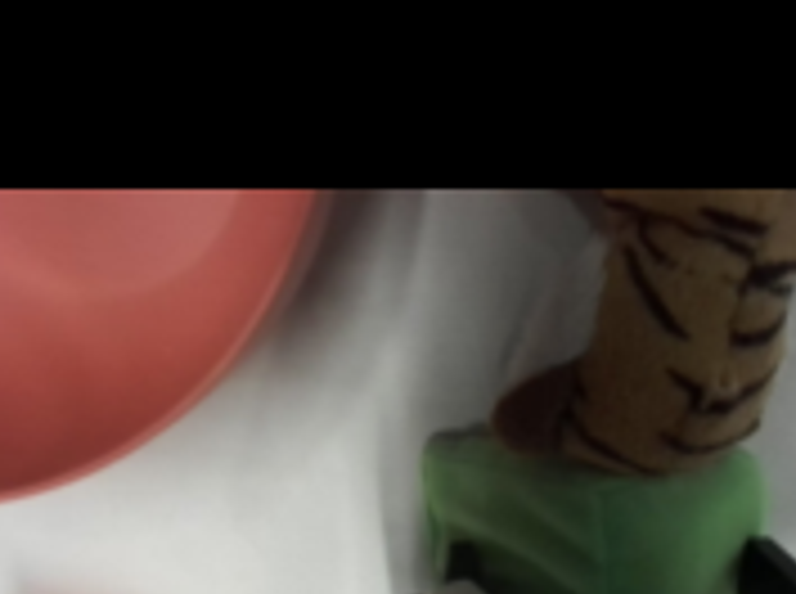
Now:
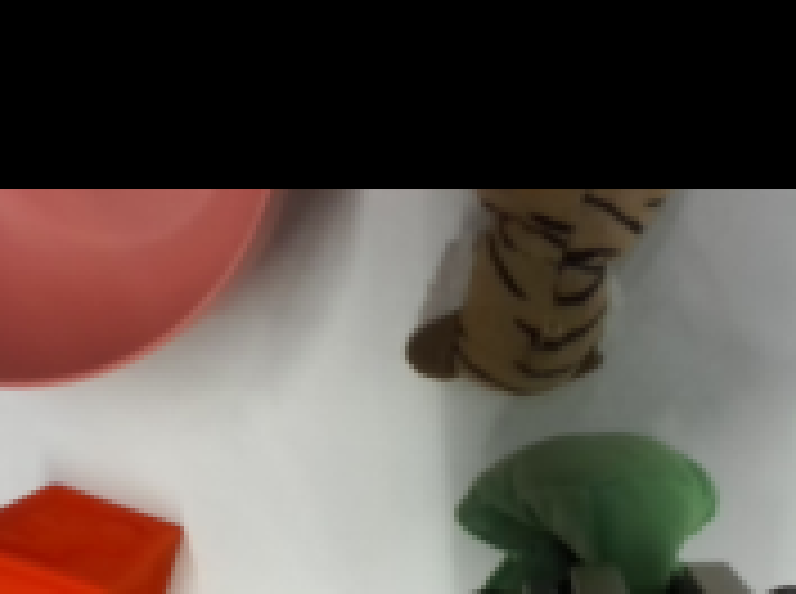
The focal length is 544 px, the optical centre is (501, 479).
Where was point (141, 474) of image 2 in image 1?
[136, 585]
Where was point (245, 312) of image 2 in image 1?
[264, 375]
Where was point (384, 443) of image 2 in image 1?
hidden
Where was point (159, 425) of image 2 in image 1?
[157, 522]
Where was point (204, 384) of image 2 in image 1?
[214, 468]
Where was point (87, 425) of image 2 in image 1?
[67, 526]
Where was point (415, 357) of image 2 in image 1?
[508, 427]
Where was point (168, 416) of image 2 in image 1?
[169, 510]
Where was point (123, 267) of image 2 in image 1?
[106, 326]
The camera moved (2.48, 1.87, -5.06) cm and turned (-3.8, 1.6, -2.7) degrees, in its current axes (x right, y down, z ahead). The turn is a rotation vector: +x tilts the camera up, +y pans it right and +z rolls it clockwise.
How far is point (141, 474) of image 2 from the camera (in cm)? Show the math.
Match in image 1: (136, 585)
Lens distortion: small
Corrected for the turn = (136, 585) rotated by (3.8, -1.6, 2.7) degrees = (113, 532)
Disparity in y = 532 - 474 = 58 px
Pixels from centre = 532 - 479 = 53 px
Depth = (focal length * move down - pixels from centre * move ahead) / disparity = (544 * 1.87 - 53 * (-5.06)) / 58 = (1017.28 - (-268.18)) / 58 = 1285.46 / 58 = 22.2 cm
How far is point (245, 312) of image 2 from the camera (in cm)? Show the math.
Match in image 1: (264, 375)
Lens distortion: small
Corrected for the turn = (264, 375) rotated by (3.8, -1.6, 2.7) degrees = (248, 324)
Disparity in y = 324 - 312 = 12 px
Pixels from centre = 324 - 479 = -155 px
Depth = (focal length * move down - pixels from centre * move ahead) / disparity = (544 * 1.87 - (-155) * (-5.06)) / 12 = (1017.28 - 784.3) / 12 = 232.98 / 12 = 19.4 cm
